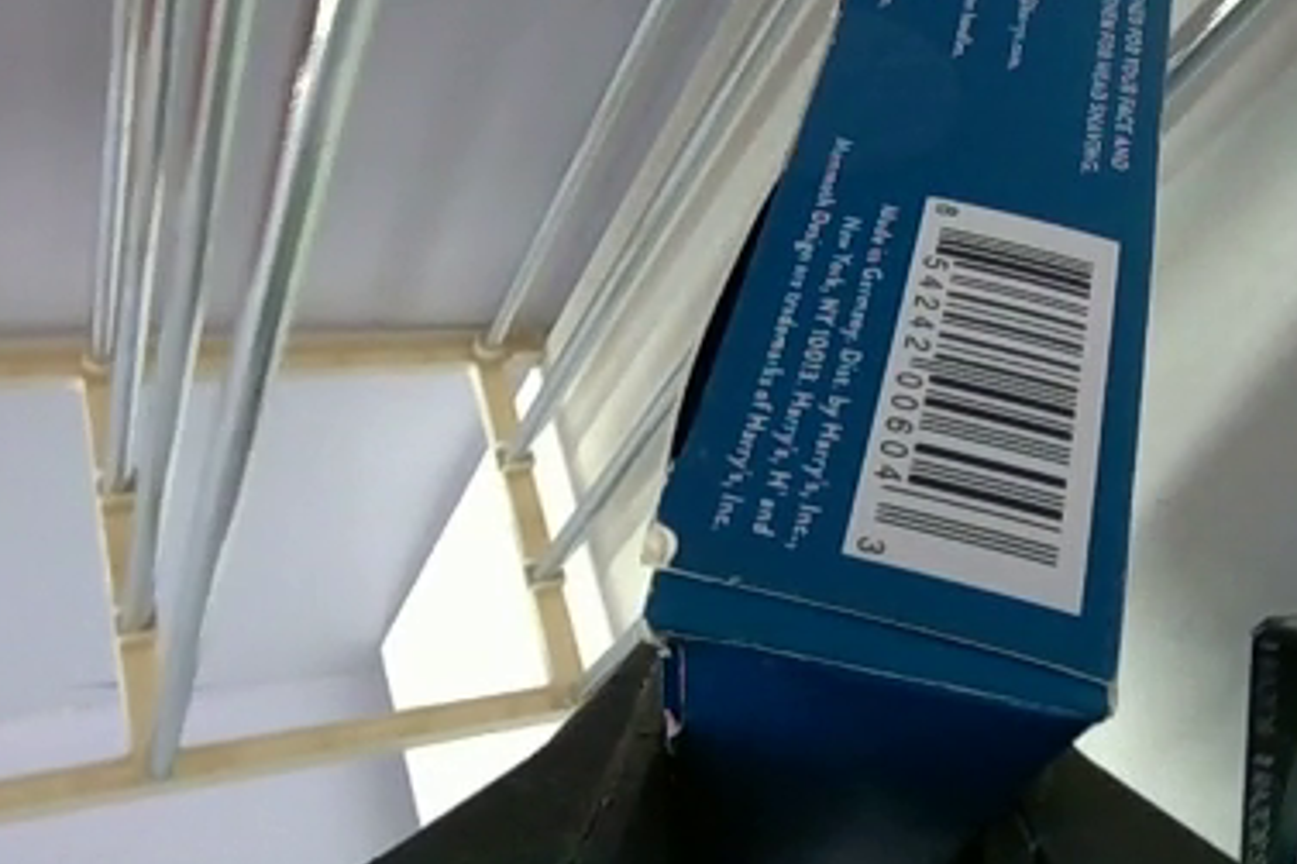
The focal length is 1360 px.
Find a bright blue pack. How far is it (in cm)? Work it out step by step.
Position in the image: (899, 493)
Edge pixels: (669, 481), (1127, 536)
Size in the image = sqrt((1127 - 669)**2 + (536 - 481)**2) = 461 px
Actual size ~ 3.2 cm
Depth = focal length * actual size / size in the image = 1360 * 3.2 / 461 = 9.4 cm
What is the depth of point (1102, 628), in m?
0.090
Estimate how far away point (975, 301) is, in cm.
10.5
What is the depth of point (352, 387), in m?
0.640
